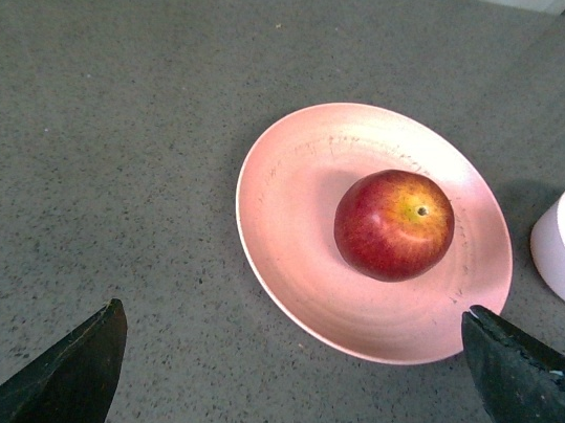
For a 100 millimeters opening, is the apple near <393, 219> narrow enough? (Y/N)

Y

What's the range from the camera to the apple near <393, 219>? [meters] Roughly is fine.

0.27 meters

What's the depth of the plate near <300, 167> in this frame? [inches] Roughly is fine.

14 inches

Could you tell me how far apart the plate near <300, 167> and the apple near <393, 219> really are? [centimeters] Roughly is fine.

11 centimeters

